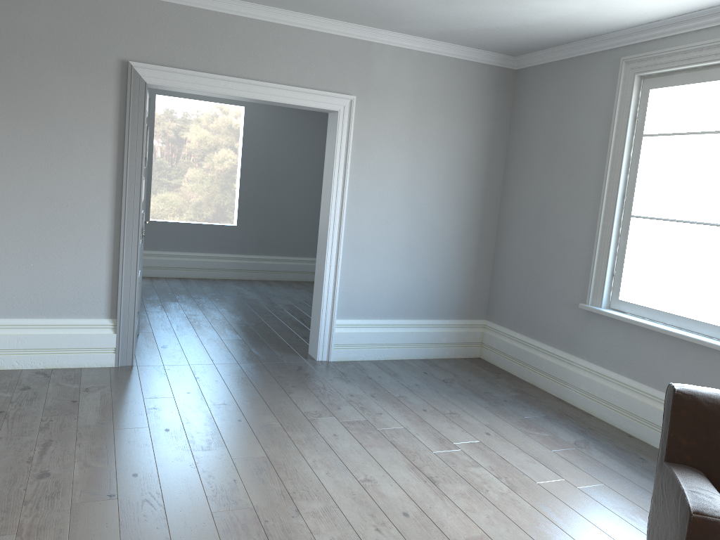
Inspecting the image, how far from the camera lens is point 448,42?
5189 millimetres

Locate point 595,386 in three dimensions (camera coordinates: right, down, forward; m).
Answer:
(1.71, 0.87, 4.52)

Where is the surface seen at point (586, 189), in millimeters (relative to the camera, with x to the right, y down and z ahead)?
(1721, -580, 4733)

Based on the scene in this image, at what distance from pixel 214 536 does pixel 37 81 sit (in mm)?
3244

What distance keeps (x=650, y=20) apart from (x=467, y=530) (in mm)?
3384

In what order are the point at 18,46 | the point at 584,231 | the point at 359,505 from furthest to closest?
1. the point at 584,231
2. the point at 18,46
3. the point at 359,505

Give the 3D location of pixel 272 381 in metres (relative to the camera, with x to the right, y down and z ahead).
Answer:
(-0.65, 0.86, 4.62)

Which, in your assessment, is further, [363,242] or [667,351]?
[363,242]

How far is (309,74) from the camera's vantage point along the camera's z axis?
488 centimetres

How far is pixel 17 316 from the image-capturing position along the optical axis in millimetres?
4349

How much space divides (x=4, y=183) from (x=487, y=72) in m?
3.91

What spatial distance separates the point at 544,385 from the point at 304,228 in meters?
5.07

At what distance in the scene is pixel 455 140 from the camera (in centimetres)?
547

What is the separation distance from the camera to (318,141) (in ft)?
30.0

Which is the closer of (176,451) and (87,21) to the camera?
(176,451)

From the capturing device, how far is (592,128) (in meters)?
4.70

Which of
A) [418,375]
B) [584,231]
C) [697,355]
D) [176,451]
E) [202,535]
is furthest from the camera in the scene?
[418,375]

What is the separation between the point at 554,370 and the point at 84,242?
3.67 metres

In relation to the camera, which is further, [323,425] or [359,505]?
[323,425]

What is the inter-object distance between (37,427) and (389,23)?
3.65m

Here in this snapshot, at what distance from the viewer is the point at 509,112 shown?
18.5 ft

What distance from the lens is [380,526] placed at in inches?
109

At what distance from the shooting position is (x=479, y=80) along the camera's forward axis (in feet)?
17.9
